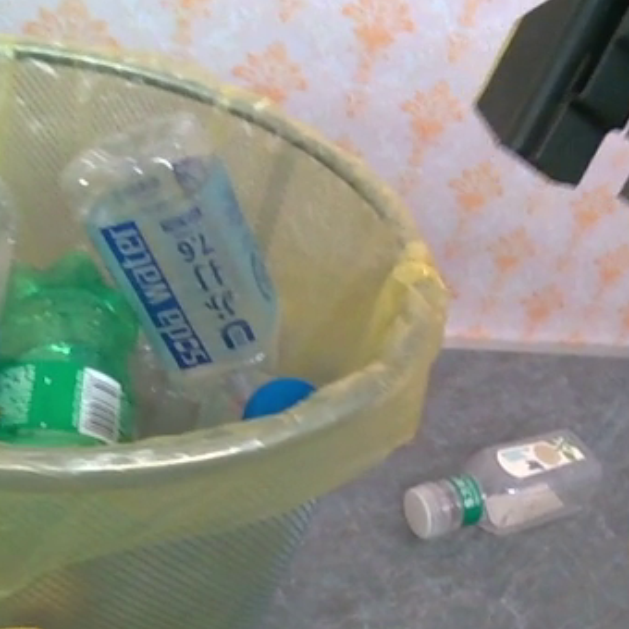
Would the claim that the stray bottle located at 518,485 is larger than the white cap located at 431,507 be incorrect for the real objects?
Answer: no
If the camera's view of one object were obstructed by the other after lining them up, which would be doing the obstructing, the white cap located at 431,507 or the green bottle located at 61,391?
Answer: the green bottle
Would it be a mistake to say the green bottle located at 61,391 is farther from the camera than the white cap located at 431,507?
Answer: yes
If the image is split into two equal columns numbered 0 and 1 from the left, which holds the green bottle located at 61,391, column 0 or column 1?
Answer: column 0
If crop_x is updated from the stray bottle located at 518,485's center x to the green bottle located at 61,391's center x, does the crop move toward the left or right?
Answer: left
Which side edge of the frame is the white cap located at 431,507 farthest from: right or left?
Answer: left
